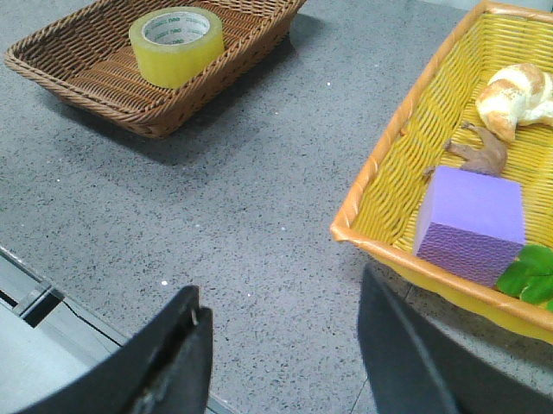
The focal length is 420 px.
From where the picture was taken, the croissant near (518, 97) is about 41.4 cm away.
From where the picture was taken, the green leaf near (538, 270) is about 30.8 cm away.
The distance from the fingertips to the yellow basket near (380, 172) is 24.8 cm.
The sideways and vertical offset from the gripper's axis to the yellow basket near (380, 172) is 8.2 cm right and 3.2 cm down.
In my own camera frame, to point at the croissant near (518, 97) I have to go up.
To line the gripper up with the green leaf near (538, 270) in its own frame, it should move 18.6 cm right and 8.6 cm down.
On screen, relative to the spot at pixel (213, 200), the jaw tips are lower.
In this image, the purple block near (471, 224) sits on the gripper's right.
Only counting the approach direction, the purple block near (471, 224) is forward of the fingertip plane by 16.8 cm.
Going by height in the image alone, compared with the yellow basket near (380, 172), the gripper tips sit lower.
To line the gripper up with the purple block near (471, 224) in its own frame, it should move 12.9 cm right and 4.8 cm down.
